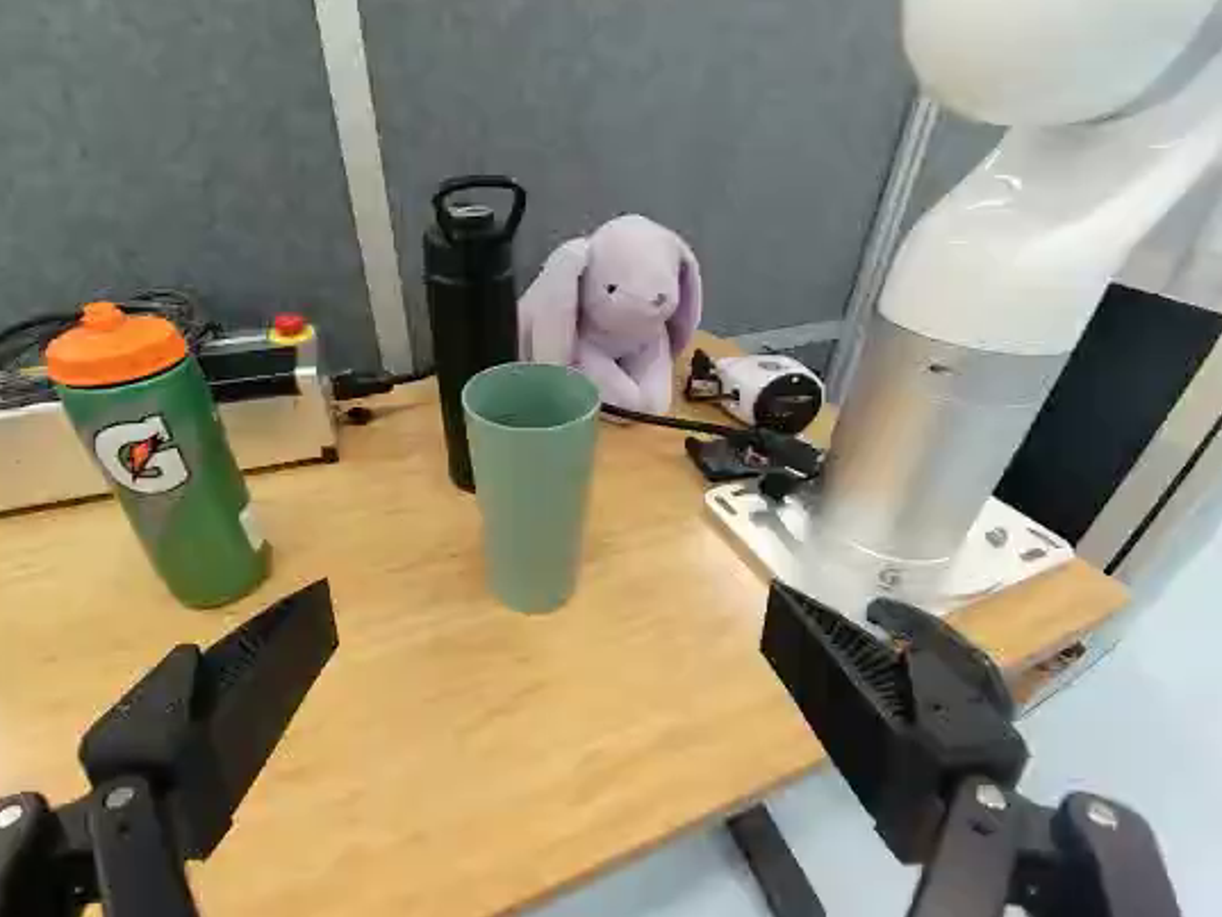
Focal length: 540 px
Which of the black flask or the plush rabbit could the wrist camera touch with a longer straight move?
The plush rabbit.
If the black flask were picked up and set down right beside the plush rabbit, would it have moved mostly toward the camera or away from the camera?
Away from the camera.
Reading the picture as a north-up map, is the pale green cup further north than the black flask?
No.
